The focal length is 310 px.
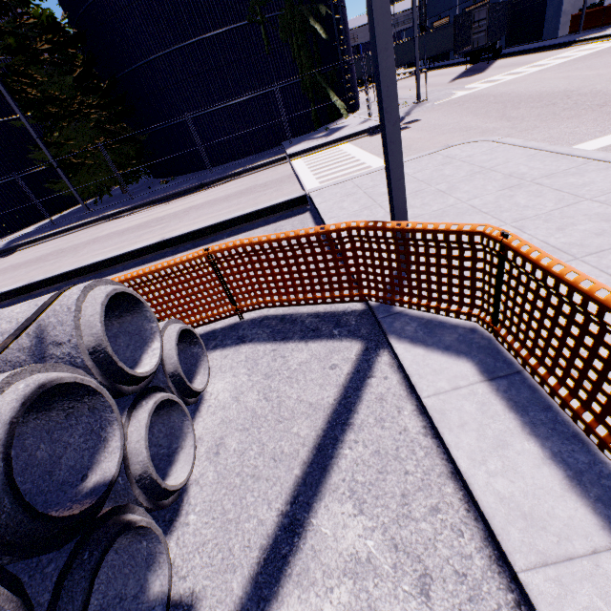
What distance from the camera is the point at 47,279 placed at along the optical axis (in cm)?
939

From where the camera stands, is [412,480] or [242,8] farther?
[242,8]

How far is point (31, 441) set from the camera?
7.45 ft

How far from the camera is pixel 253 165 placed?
15.4 m

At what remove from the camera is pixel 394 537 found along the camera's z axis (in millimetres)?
2168

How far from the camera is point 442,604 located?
1851 millimetres

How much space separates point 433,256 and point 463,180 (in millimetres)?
4481

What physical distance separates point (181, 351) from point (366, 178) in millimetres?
7058

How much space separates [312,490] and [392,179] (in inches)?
137

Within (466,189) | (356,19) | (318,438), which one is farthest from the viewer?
(356,19)

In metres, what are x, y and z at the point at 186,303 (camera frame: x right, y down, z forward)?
(-1.81, -0.04, 4.64)

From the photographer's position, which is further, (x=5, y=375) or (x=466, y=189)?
(x=466, y=189)

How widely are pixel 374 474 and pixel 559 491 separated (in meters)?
1.23

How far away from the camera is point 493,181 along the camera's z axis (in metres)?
6.12

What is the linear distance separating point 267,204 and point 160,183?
1434 cm

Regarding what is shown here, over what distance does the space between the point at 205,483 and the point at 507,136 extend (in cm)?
1144

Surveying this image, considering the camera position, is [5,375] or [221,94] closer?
[5,375]

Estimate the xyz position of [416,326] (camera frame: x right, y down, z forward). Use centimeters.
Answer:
(129, 25, 353)

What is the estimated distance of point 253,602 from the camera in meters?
2.10

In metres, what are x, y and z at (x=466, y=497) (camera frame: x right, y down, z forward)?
(1.18, 1.41, 2.24)

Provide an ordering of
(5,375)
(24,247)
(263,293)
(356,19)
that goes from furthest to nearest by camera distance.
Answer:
(356,19), (24,247), (263,293), (5,375)

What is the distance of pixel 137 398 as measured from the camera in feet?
8.84

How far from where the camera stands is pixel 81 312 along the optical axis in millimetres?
2357
